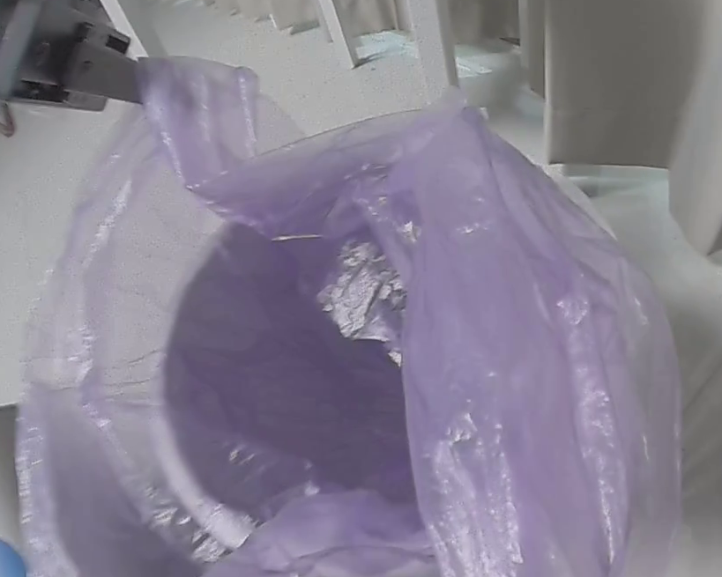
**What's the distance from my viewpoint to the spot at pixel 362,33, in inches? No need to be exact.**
about 34in

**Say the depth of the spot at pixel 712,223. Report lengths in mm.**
about 352mm

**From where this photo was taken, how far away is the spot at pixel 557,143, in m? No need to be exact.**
about 0.50m

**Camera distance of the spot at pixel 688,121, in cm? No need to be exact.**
about 40cm

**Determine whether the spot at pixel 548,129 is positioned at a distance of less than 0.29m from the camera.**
no

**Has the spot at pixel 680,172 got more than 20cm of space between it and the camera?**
yes

